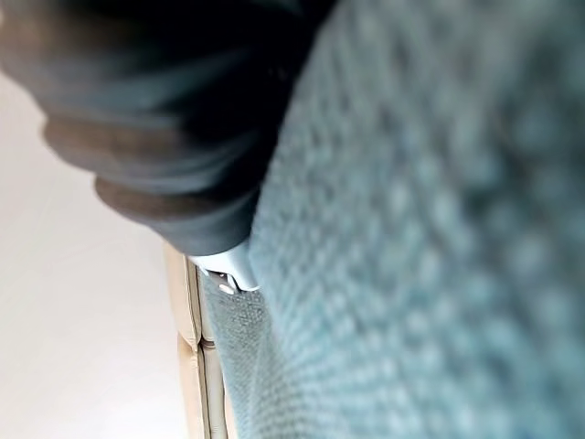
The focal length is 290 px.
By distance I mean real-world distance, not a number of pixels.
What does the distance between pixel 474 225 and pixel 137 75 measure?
5.3 centimetres

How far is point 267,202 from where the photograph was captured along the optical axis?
0.071 metres

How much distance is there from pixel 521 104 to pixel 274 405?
8.2 cm

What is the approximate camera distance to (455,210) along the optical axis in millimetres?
34

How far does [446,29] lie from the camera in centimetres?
3.2

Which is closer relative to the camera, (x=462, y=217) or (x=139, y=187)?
(x=462, y=217)

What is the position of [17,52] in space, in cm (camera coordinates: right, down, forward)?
(-4.2, -2.9, 4.6)

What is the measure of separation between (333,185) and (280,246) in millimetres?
23

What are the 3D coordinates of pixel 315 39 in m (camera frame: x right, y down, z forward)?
(0.006, -0.031, 0.047)

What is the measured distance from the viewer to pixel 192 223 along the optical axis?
7.4 centimetres

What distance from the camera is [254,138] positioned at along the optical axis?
62mm

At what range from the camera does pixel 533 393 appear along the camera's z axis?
0.029 metres

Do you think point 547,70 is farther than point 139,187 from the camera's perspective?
No

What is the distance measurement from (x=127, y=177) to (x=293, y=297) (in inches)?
1.82

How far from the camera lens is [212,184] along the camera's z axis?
0.220 feet

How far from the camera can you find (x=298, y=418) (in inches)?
2.76

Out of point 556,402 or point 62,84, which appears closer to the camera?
point 556,402

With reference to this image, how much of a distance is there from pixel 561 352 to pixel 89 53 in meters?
0.071

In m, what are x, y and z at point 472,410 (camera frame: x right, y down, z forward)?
(0.023, 0.021, 0.034)

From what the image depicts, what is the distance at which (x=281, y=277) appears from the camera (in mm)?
69
